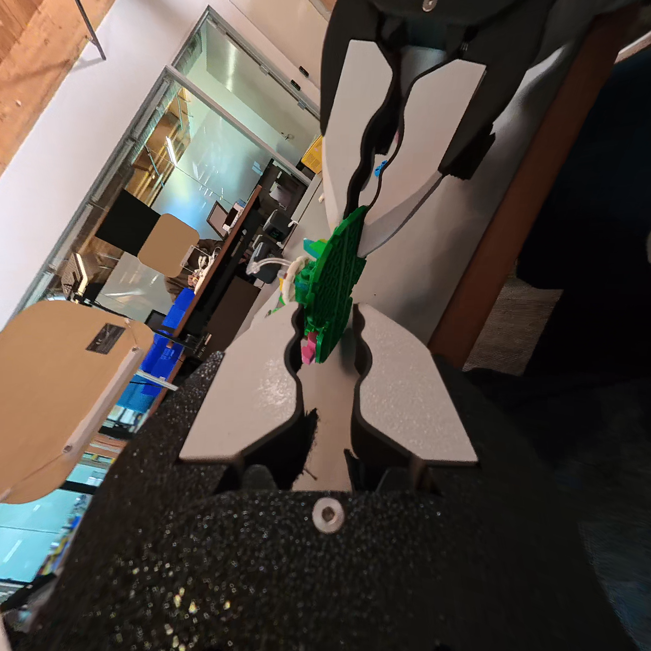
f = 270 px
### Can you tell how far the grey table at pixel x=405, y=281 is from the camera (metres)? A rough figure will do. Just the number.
0.19

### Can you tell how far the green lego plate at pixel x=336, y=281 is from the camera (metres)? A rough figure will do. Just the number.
0.15

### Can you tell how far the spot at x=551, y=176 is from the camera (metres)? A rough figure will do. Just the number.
0.16

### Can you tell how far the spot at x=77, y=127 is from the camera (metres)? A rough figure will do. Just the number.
3.06

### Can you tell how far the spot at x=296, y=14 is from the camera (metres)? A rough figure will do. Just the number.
3.82

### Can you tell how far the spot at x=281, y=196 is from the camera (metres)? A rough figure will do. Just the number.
4.77

